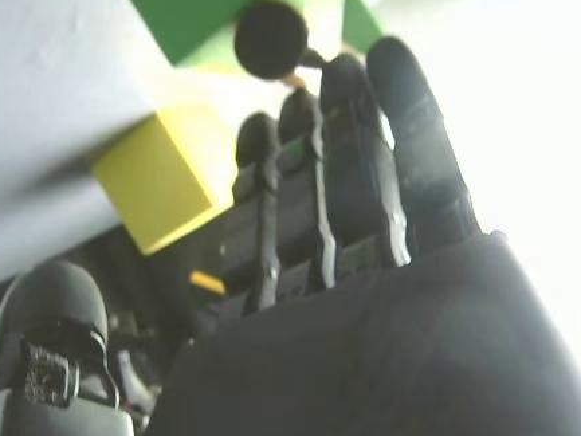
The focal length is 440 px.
[request] Compare the depth of the spot at [77, 11] and the spot at [65, 73]; which is closer to the camera?
[reply] the spot at [77, 11]
[request] Compare the depth of the spot at [39, 15] and the spot at [137, 129]; which is closer to the camera?
[reply] the spot at [39, 15]
[request] Measure the spot at [173, 168] to the spot at [181, 105], straight line. Use meters.
[reply] 0.070 m
[request] Please report the distance between the lens and the spot at [181, 105]. Use meters.
[reply] 0.446 m
[request] Depth reading at the spot at [181, 86]? Use meters.
[reply] 0.395 m
[request] please estimate depth for the spot at [173, 168]
Use meters.
[reply] 0.424 m
